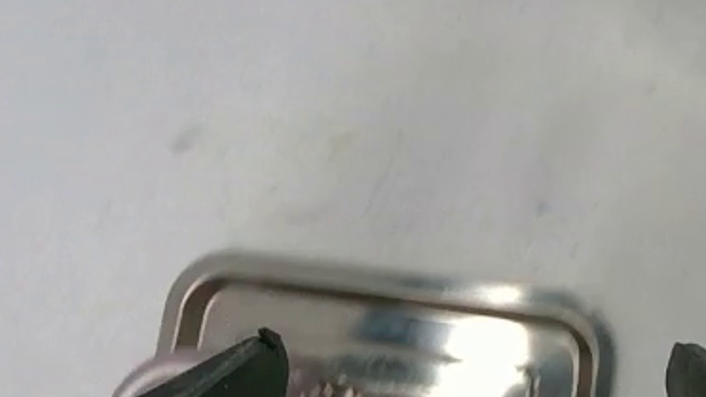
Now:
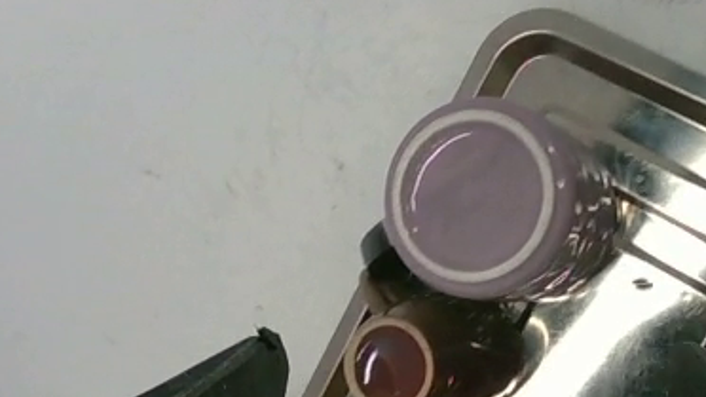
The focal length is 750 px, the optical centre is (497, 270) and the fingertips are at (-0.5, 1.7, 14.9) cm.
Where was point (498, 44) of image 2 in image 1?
[181, 296]
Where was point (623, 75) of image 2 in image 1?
[295, 286]
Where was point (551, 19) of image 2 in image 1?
[219, 261]
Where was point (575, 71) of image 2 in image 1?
[256, 296]
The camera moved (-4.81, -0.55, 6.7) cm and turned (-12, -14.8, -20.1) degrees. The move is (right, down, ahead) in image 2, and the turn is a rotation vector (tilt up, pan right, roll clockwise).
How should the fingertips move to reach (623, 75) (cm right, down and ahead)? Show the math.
Match in image 1: (295, 286)
Lens distortion: small
Without the rotation = (295, 286) rotated by (12, 14.8, 20.1) degrees = (522, 95)
Parallax in x = 522 - 623 = -101 px
Pixels from centre = 522 - 497 = 25 px
Depth = (focal length * move right - pixels from centre * move ahead) / parallax = (750 * (-4.81) - 25 * 6.7) / (-101) = (-3607.5 - 167.5) / (-101) = -3775 / (-101) = 37.4 cm
Right of the camera = (x - centre x) * depth / focal length = (623 - 497) * 37.4 / 750 = 6.3 cm
Down from the camera = (y - centre y) * depth / focal length = (75 - 270) * 37.4 / 750 = -9.7 cm
From the fingertips = (right, down, depth) - fingertips = (6.3, -9.7, 37.4) - (-0.5, 1.7, 14.9) = (6.8, -11.4, 22.5) cm
Between the fingers? no
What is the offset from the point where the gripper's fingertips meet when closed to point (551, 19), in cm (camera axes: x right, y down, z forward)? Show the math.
Match in image 1: (219, 261)
Lens distortion: small
Without the rotation = (219, 261) rotated by (12, 14.8, 20.1) degrees = (462, 48)
Parallax in x = 462 - 551 = -89 px
Pixels from centre = 462 - 497 = -35 px
Depth = (focal length * move right - pixels from centre * move ahead) / parallax = (750 * (-4.81) - (-35) * 6.7) / (-89) = (-3607.5 - (-234.5)) / (-89) = -3373 / (-89) = 37.9 cm
Right of the camera = (x - centre x) * depth / focal length = (551 - 497) * 37.9 / 750 = 2.7 cm
Down from the camera = (y - centre y) * depth / focal length = (19 - 270) * 37.9 / 750 = -12.7 cm
From the fingertips = (right, down, depth) - fingertips = (2.7, -12.7, 37.9) - (-0.5, 1.7, 14.9) = (3.2, -14.4, 23.0) cm
Between the fingers? no
